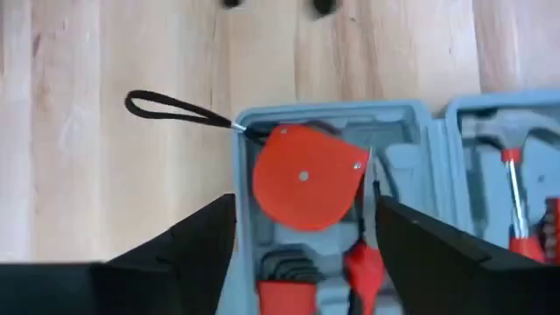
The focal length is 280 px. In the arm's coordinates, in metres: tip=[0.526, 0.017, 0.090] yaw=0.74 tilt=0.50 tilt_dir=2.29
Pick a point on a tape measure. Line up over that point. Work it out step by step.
Tape measure: pixel (306, 178)
Spot straight below the gripper: (300, 207)
Gap right in the picture ≈ 0.003 m
Gap up in the picture ≈ 0.017 m
Picture right, in the arm's axes = (cos(yaw), sin(yaw)) = (cos(0.74), sin(0.74)) = (0.738, 0.674)
Picture up, in the arm's axes = (-sin(yaw), cos(yaw)) = (-0.674, 0.738)
Move = gap right · picture right + gap up · picture up = 0.003 · (0.738, 0.674) + 0.017 · (-0.674, 0.738) = (-0.009, 0.015) m
Goal = tip + move = (0.526, 0.017) + (-0.009, 0.015) = (0.517, 0.032) m
Length of the move = √((-0.009)² + 0.015²) = 0.017 m
Lined up already (within 0.02 m)? 0.017 < 0.02, so yes
